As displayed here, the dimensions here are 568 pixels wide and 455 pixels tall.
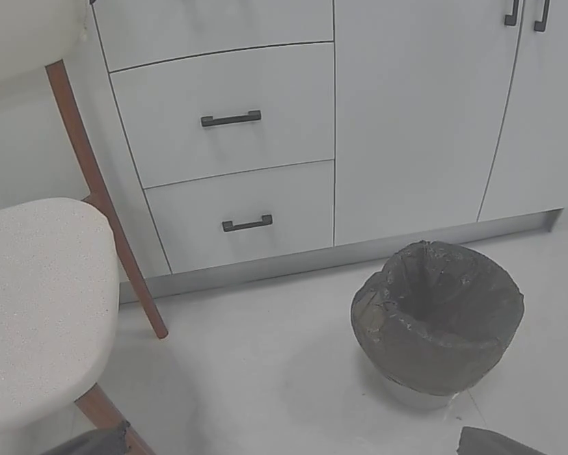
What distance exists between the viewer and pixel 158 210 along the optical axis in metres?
0.687

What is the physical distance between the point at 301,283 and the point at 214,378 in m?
0.330

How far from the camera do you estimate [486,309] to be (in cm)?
50.7

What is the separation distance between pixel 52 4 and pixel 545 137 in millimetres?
986

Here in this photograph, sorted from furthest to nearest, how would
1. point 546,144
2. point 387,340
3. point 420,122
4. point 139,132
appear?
1. point 546,144
2. point 420,122
3. point 139,132
4. point 387,340

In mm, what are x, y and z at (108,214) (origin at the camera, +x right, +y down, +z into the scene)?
(-302, -26, 579)

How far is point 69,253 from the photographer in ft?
1.165

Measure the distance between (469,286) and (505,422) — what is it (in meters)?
0.285

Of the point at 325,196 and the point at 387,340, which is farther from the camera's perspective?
the point at 325,196

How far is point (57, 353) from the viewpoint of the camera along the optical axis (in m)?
0.244

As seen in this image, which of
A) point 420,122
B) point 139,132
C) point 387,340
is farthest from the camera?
point 420,122

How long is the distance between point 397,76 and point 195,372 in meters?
0.707

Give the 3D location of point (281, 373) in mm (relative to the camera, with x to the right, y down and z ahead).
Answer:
(-5, 294, 680)

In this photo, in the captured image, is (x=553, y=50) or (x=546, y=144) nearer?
(x=553, y=50)

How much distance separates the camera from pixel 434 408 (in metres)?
0.581

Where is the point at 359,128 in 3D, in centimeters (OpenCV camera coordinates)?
(14.2, -19.0, 66.6)

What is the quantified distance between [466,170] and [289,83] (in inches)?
17.95

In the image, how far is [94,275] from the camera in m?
0.325

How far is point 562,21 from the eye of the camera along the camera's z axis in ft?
1.882

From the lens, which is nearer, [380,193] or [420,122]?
[420,122]

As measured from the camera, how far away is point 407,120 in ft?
2.203

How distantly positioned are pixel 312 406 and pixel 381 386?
0.467 ft

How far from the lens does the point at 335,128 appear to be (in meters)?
0.659
